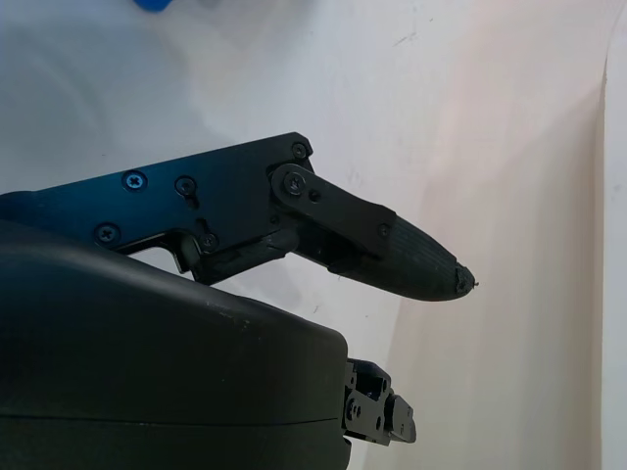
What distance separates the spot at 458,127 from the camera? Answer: 99 centimeters from the camera.
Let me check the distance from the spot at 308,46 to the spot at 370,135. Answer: Around 14 centimeters.
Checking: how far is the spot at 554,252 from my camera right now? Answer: Approximately 77 centimeters.
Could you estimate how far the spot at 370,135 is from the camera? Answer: 46 centimeters or so.
